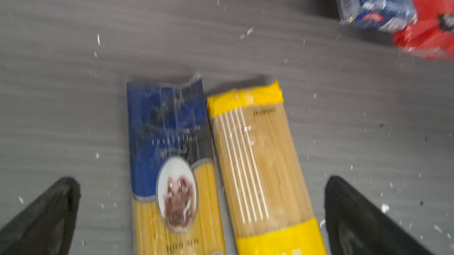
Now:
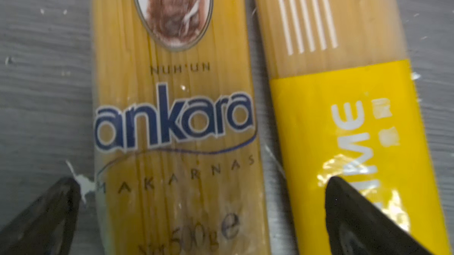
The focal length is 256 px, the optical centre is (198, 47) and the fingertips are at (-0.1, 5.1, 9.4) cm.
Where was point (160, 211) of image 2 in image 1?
out of view
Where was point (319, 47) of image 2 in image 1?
[259, 218]
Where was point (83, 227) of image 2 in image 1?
out of view
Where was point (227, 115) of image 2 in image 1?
out of view
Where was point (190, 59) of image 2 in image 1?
[187, 237]
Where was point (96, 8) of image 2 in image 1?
[137, 213]
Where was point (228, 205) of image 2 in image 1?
out of view
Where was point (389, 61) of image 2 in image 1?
[299, 223]
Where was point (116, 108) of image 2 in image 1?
out of view
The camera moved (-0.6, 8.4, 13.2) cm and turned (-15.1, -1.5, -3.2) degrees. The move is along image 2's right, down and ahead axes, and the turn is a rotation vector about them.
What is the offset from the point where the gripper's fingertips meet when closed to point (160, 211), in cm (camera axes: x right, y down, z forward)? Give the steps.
Match in image 1: out of view, so can't triangulate
Estimated depth: about 10.2 cm
Right of the camera: about -1.5 cm
Down from the camera: about 6.1 cm
Offset = (right, down, depth) - fingertips = (-1.5, 6.1, 10.2) - (-0.1, 5.1, 9.4) = (-1.4, 1.0, 0.8) cm
If I closed now, would that point be between the fingertips? maybe
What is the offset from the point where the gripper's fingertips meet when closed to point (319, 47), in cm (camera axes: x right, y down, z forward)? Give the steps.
Match in image 1: (259, 218)
Lens distortion: small, but non-square pixels can throw off triangulation
Estimated depth: about 13.1 cm
Right of the camera = (x - centre x) * depth / focal length = (319 - 198) * 13.1 / 256 = 6.2 cm
Down from the camera = (y - centre y) * depth / focal length = (47 - 47) * 13.1 / 256 = 0.0 cm
Offset = (right, down, depth) - fingertips = (6.2, 0.0, 13.1) - (-0.1, 5.1, 9.4) = (6.3, -5.1, 3.7) cm
If I closed now, would that point be between the fingertips? no
